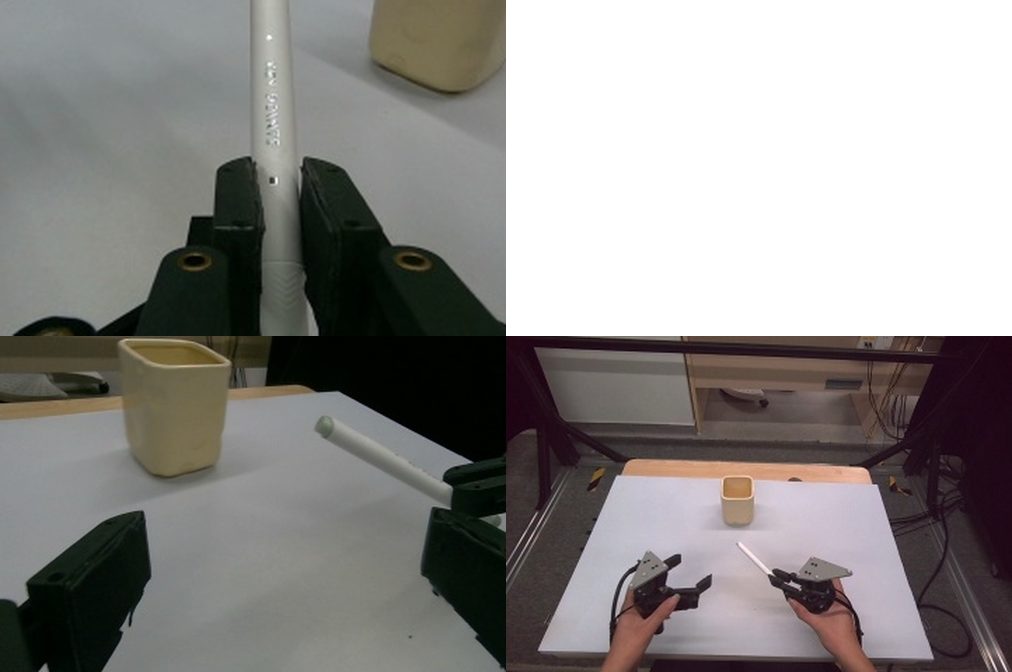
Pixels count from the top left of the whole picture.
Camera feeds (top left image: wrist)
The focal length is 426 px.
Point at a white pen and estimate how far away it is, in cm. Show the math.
Pixel: (272, 79)
Opposite edges: (255, 169), (300, 167)
Span in the image = √((300 - 255)² + (169 - 167)²) = 45 px
Real span ≈ 1.0 cm
Distance from the camera = focal length · real span / span in the image = 426 · 1.0 / 45 = 9.5 cm
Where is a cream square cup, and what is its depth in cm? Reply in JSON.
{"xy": [462, 5], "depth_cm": 23.6}
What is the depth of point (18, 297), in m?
0.189
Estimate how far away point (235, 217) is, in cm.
7.4
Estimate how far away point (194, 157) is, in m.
0.252
